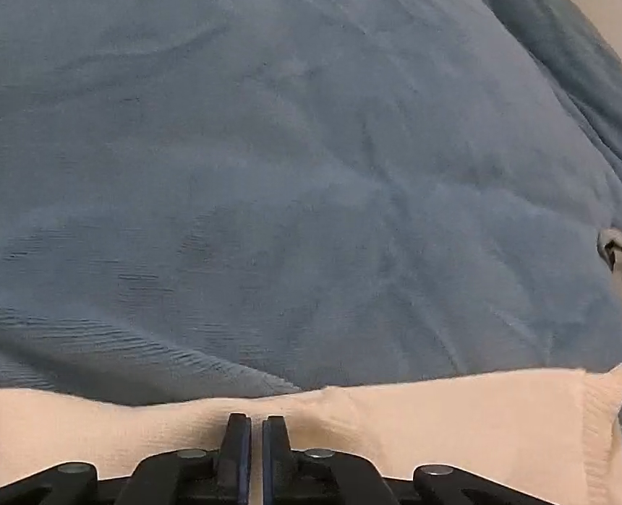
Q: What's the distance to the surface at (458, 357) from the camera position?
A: Close to 0.227 m.
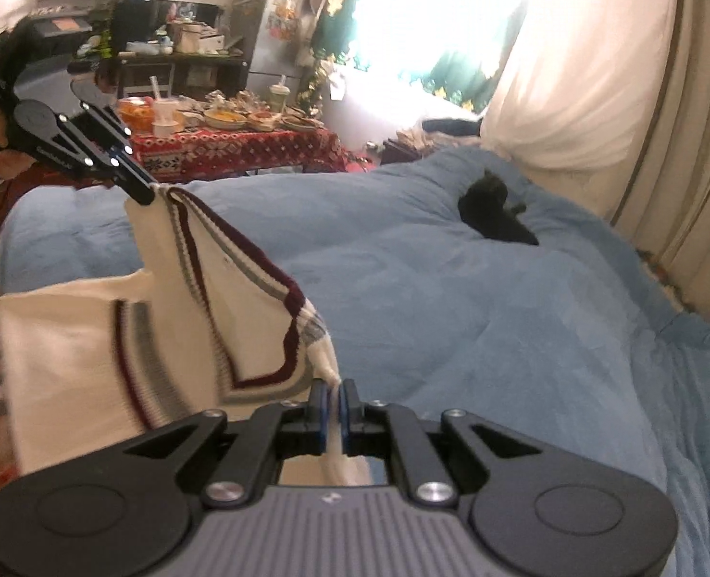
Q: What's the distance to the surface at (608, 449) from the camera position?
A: Close to 0.332 m.
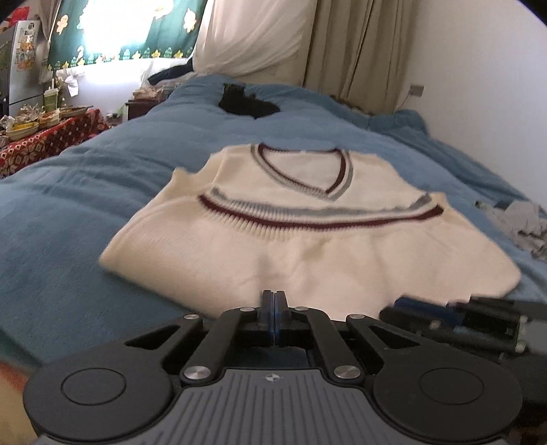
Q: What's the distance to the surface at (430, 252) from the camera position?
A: Close to 0.238 m.
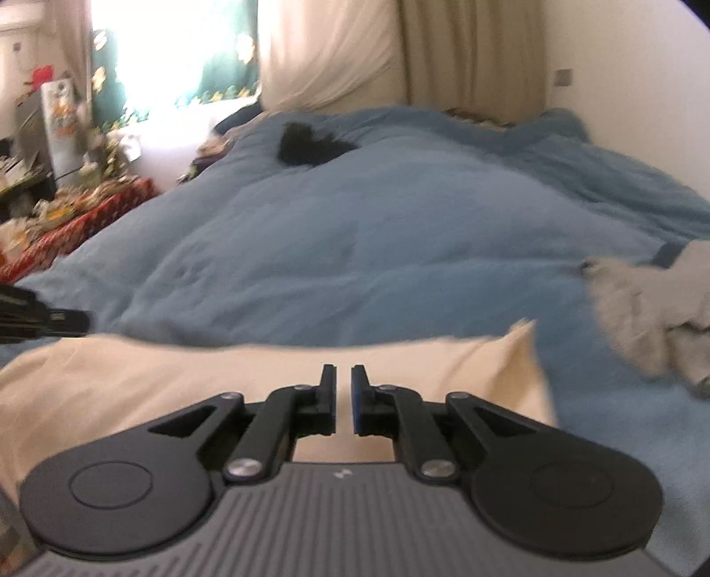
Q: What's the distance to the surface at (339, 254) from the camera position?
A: Close to 0.349 m.
